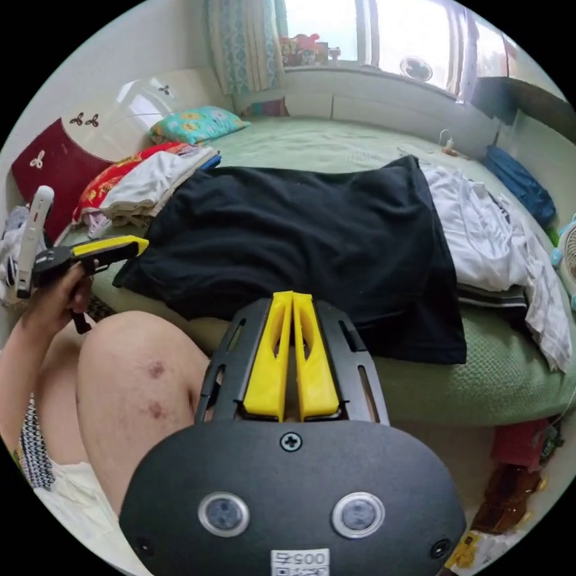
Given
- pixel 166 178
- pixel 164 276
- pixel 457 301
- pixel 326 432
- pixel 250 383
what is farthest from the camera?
pixel 166 178

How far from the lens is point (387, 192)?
0.819 ft

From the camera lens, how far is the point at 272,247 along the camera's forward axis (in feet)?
0.85

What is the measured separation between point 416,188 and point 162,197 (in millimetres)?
491

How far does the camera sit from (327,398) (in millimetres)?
59

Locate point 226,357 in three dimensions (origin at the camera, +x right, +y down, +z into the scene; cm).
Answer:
(-2.7, 2.9, 7.4)

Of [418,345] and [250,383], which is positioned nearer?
[250,383]

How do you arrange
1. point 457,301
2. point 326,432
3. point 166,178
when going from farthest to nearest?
1. point 166,178
2. point 457,301
3. point 326,432

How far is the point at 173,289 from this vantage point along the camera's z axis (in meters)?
0.25

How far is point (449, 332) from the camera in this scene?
0.15 metres

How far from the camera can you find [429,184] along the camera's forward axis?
25.3 cm

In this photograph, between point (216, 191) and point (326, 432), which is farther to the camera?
point (216, 191)

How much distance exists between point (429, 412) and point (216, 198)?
0.48m

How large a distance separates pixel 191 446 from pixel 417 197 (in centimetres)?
31.6

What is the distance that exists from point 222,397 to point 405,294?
0.618 ft

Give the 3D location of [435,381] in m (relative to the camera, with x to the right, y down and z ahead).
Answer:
(0.162, 0.100, 0.149)

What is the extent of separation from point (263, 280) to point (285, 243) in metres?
0.07

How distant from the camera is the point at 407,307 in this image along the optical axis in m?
0.17

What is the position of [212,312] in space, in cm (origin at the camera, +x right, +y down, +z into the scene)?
(-9.7, 3.0, 22.9)

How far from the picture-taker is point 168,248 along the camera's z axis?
29.5 cm

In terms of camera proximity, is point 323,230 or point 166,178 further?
point 166,178

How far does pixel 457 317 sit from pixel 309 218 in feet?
0.83

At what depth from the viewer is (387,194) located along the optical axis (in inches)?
9.82
